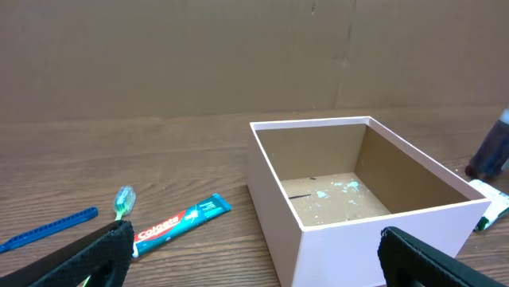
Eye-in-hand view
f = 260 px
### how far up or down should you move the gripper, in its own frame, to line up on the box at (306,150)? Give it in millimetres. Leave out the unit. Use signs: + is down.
106

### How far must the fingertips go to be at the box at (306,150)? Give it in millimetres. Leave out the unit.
304

